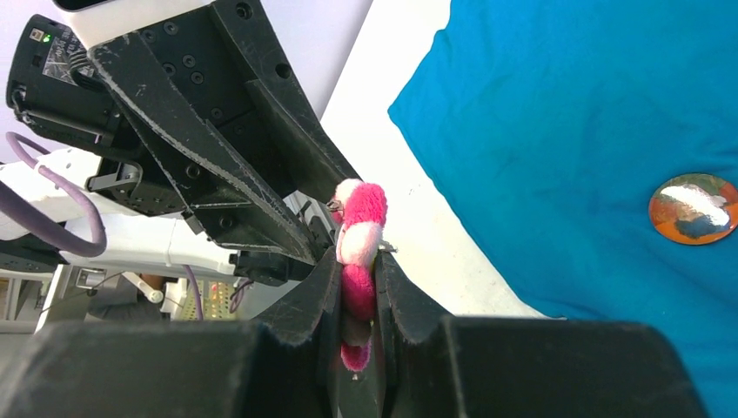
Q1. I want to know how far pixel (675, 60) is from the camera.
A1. 25 centimeters

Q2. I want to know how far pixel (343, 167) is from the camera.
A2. 16 centimeters

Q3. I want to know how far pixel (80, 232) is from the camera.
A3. 43 centimeters

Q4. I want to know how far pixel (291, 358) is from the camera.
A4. 4 centimeters

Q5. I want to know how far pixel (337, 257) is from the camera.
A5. 12 centimeters

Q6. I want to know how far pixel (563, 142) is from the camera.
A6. 31 centimeters

